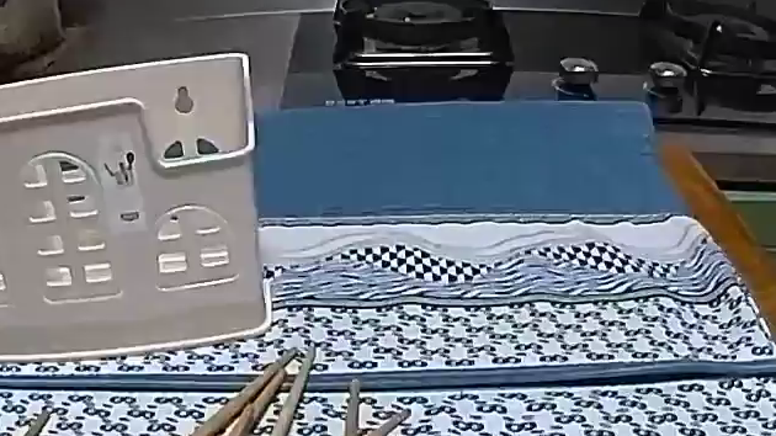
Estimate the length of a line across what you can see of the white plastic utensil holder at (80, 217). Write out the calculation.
Real size ≈ 15.7 cm
Opposite edges: (61, 75), (97, 355)
Size in pixels = √((97 − 61)² + (355 − 75)²) = 282 px
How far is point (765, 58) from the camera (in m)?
0.798
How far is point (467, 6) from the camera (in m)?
0.851
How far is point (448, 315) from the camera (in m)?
0.423
